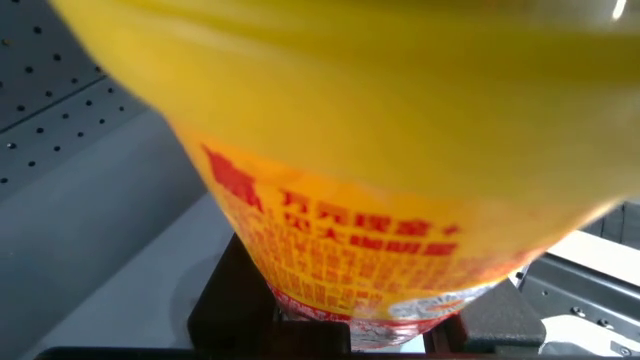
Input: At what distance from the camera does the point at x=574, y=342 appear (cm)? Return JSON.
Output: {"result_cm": 34.8}
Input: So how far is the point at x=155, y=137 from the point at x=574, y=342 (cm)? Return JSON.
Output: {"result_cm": 50.8}
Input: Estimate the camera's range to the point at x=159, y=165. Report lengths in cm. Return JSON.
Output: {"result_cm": 34.0}
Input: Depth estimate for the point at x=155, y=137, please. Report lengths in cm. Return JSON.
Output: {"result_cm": 36.5}
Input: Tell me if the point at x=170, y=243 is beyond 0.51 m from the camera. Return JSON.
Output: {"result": false}
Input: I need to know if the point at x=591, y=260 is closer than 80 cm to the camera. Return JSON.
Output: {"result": true}
